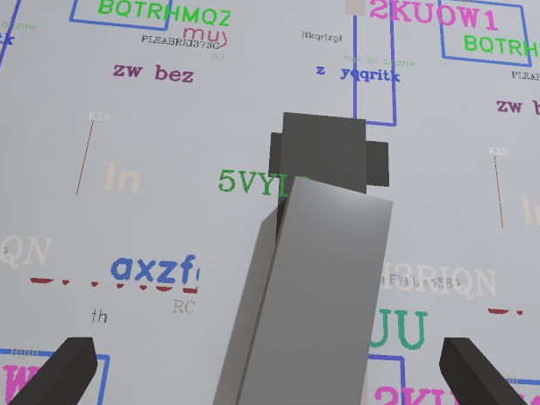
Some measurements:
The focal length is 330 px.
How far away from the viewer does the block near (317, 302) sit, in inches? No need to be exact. That's 7 in.
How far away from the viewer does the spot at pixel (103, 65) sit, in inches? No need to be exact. That's 10 in.
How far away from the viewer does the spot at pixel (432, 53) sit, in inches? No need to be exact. That's 10 in.
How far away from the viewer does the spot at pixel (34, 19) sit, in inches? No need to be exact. That's 10 in.
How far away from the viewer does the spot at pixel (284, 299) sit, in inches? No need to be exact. That's 7 in.
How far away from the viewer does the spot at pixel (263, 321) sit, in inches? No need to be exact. That's 7 in.
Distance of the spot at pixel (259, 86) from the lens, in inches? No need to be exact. It's about 10 in away.
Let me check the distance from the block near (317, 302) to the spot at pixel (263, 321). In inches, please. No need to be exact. They're about 1 in apart.
